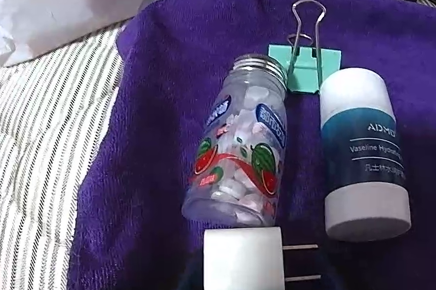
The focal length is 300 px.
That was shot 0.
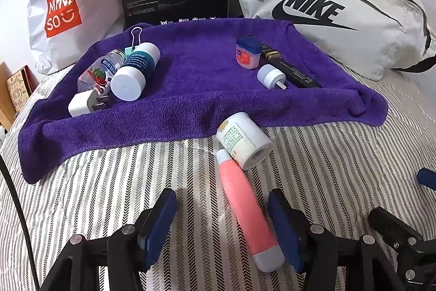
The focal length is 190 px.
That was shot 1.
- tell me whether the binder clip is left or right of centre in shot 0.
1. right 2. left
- 1. right
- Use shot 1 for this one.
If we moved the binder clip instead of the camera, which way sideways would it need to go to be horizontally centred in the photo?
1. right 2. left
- 1. right
